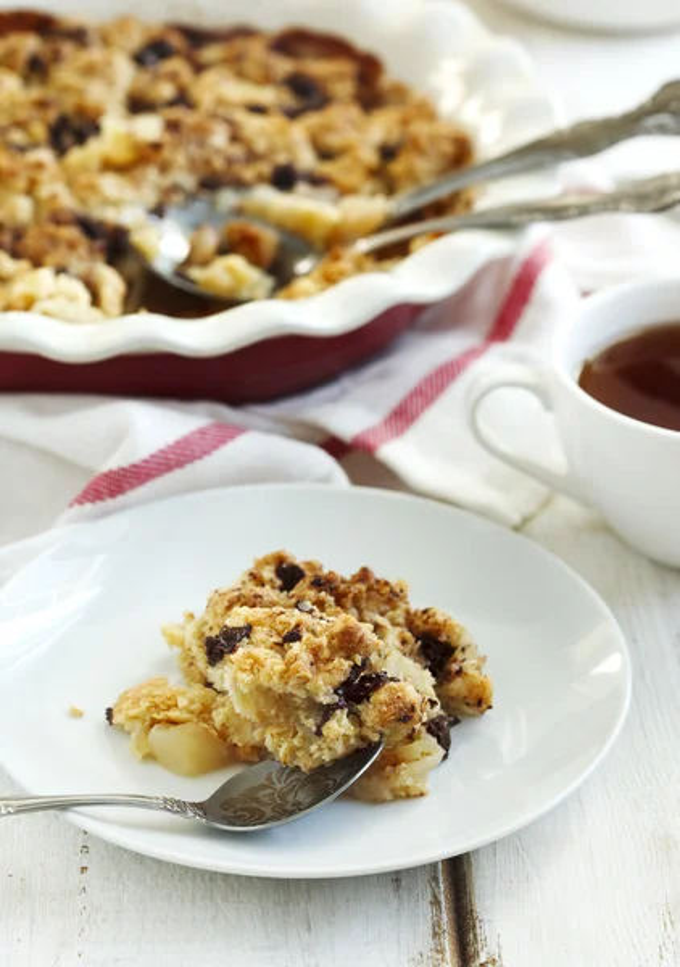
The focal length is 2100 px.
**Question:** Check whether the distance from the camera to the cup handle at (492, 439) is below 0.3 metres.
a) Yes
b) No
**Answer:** b) No

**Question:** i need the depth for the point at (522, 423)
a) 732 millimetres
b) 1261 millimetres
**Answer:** a) 732 millimetres

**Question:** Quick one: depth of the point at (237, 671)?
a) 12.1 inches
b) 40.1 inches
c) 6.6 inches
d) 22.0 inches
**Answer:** d) 22.0 inches

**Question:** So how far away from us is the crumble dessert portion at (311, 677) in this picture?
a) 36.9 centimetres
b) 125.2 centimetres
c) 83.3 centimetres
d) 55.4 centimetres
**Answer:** d) 55.4 centimetres

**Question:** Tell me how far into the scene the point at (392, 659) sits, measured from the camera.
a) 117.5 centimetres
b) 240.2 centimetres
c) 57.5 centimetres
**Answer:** c) 57.5 centimetres

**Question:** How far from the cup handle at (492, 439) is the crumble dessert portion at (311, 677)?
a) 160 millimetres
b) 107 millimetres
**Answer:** a) 160 millimetres

